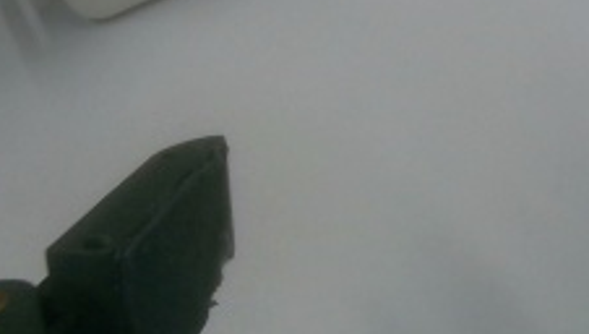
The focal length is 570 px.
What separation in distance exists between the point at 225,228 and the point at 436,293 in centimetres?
12.0

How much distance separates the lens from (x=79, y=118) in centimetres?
30.1

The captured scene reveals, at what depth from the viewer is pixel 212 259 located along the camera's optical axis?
94 mm

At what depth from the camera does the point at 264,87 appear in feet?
0.937

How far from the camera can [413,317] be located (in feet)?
0.633

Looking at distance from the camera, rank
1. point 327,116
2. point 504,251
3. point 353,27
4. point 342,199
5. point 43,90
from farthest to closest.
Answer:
point 43,90 → point 353,27 → point 327,116 → point 342,199 → point 504,251

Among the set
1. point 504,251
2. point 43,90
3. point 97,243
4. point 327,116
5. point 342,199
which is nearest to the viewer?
point 97,243

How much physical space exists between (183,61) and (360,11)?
0.325ft

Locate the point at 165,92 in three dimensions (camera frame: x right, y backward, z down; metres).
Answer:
(-0.064, -0.300, -0.038)

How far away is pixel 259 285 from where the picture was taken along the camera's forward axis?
0.216m

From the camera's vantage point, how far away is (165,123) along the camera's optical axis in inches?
11.22

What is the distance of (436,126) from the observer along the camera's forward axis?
24.3cm

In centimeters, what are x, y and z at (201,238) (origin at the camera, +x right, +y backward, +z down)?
(-1.3, -8.9, 1.1)

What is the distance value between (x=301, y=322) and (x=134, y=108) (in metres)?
0.150

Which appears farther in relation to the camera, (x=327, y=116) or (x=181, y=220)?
(x=327, y=116)

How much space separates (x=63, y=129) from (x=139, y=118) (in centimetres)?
3.8

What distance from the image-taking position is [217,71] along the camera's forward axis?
0.301 m

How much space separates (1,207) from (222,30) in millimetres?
138

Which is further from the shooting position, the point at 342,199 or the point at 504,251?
the point at 342,199

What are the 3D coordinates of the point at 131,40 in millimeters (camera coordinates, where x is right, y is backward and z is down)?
(-90, -335, -72)

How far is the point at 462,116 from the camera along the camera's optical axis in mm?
244

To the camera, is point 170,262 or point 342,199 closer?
point 170,262
